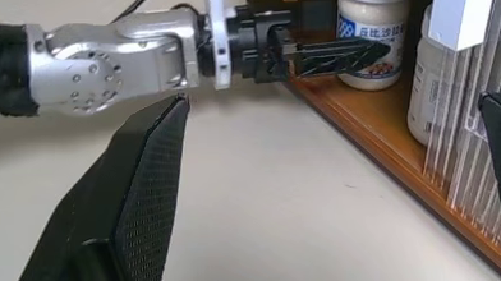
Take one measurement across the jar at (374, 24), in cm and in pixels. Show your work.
Real span ≈ 4.3 cm
Edges: (339, 22), (404, 26)
Span in the image = √((404 − 339)² + (26 − 22)²) = 65 px
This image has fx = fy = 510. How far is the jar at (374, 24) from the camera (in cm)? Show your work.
Distance from the camera = focal length × real span / span in the image = 510 × 4.3 / 65 = 33.7 cm
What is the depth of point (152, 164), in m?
0.086
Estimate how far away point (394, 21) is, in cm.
33.2
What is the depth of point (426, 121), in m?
0.287
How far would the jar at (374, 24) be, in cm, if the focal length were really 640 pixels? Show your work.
Distance from the camera = focal length × real span / span in the image = 640 × 4.3 / 65 = 42.3 cm
